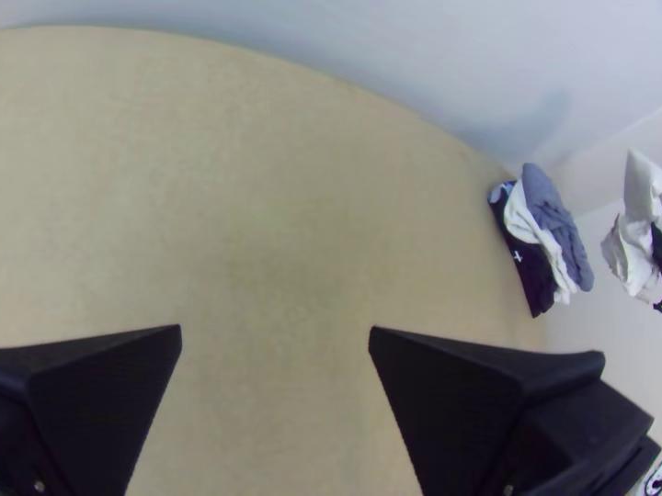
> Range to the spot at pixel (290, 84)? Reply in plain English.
The z-distance from the camera to the spot at pixel (290, 84) is 0.394 metres.
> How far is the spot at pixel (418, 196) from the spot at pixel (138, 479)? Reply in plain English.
The estimated distance from the spot at pixel (138, 479) to the spot at pixel (418, 196) is 0.495 metres.
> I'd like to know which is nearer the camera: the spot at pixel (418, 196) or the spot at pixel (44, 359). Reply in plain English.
Between the spot at pixel (418, 196) and the spot at pixel (44, 359), the one that comes first in depth is the spot at pixel (44, 359).
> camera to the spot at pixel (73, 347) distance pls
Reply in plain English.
In this image, the depth of the spot at pixel (73, 347) is roughly 0.049 metres.
